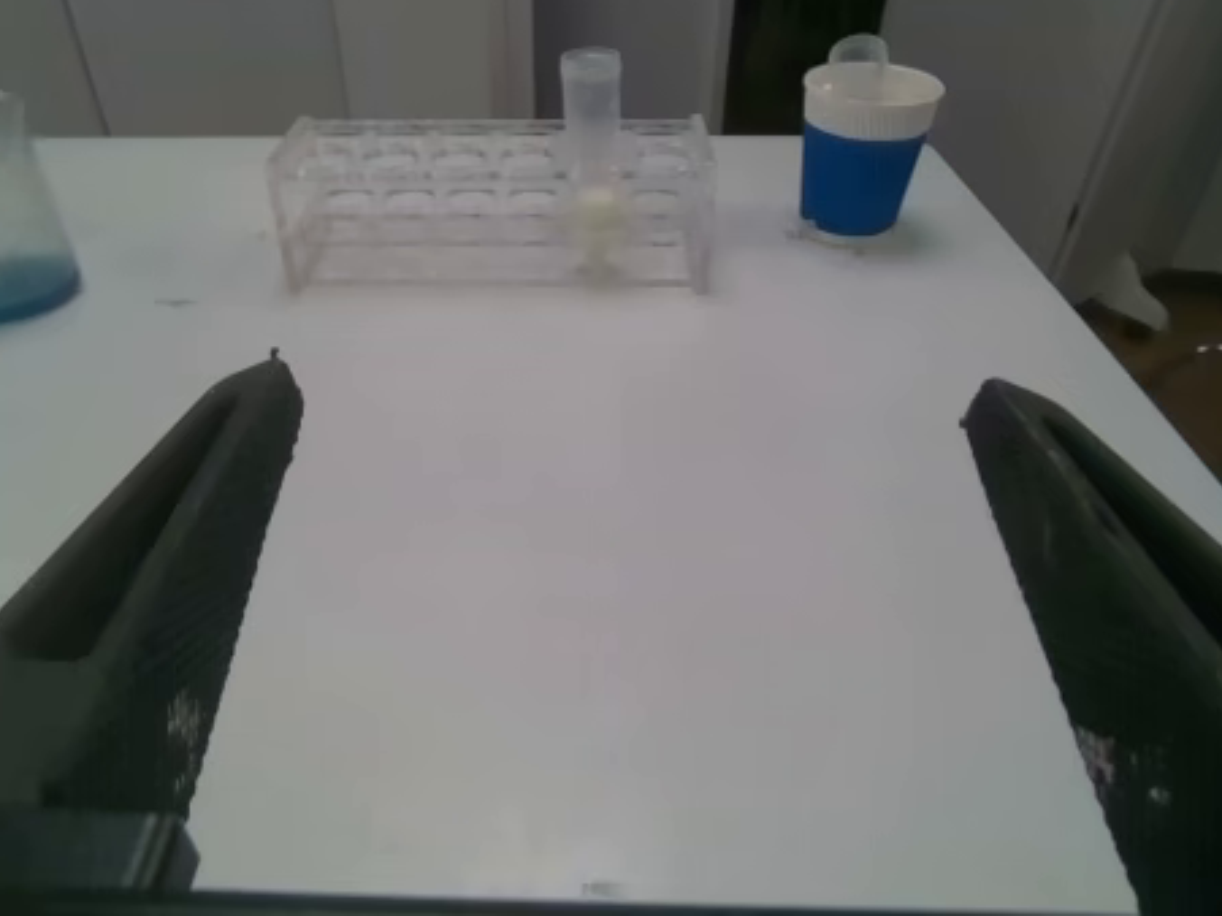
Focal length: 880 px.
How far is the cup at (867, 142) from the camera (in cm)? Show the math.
True size ≈ 6.8 cm
Edge pixels: (804, 119), (916, 161)
Apparent size = √((916 − 804)² + (161 − 119)²) = 120 px
Distance from the camera = focal length × true size / apparent size = 880 × 6.8 / 120 = 49.9 cm
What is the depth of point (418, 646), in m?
0.308
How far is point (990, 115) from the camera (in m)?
1.503
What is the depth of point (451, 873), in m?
0.248
